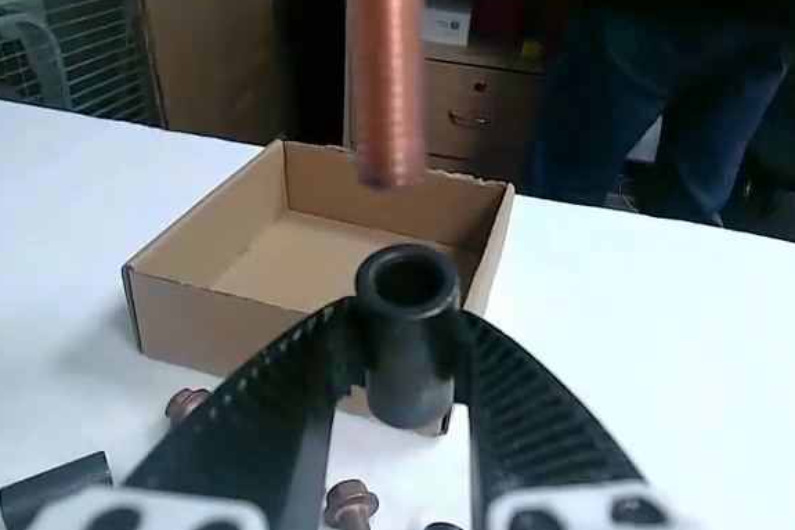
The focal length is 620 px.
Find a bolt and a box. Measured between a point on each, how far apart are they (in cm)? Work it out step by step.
Bolt: pixel (353, 503), depth ≈ 22.9 cm
Box: pixel (270, 249), depth ≈ 37.3 cm
Gap in the image plane ≈ 11.0 cm
Depth gap = 37.3 - 22.9 = 14.4 cm
Distance = √(gap in the image plane² + depth gap²) = √(11.0² + 14.4²) = 18.1 cm
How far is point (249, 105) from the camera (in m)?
1.305
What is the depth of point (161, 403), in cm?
27.0
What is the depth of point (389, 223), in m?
0.401
